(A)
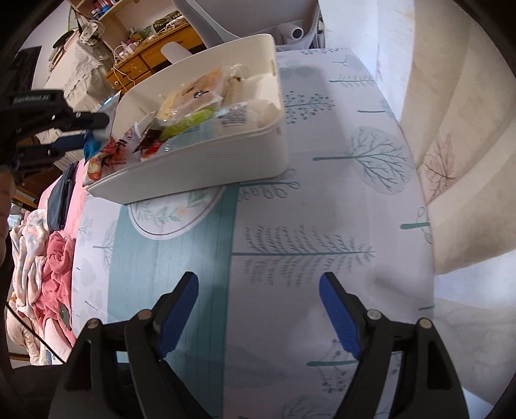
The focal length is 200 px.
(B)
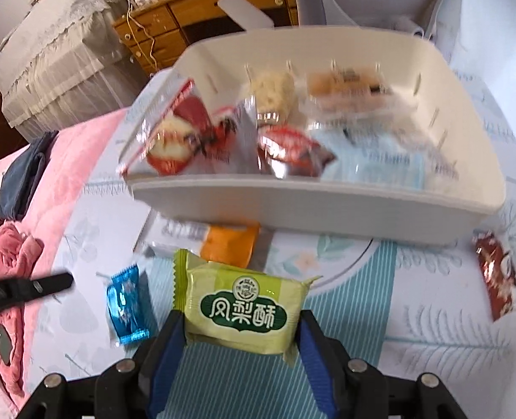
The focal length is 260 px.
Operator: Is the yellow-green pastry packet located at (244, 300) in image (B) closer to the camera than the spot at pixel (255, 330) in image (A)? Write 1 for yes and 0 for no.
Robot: 1
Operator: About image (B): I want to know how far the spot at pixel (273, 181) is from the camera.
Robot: 16 centimetres.
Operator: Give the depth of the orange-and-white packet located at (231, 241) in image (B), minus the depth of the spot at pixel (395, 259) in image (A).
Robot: 6 centimetres.
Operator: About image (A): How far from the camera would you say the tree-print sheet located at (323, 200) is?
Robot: 20 centimetres.
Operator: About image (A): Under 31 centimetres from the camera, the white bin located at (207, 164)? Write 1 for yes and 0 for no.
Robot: 1
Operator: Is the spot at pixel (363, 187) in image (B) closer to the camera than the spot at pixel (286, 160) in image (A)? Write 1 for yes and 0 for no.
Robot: 1
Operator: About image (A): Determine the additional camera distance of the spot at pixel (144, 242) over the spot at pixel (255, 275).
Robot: 5 centimetres.
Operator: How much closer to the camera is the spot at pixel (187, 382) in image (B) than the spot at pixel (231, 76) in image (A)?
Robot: 10 centimetres.
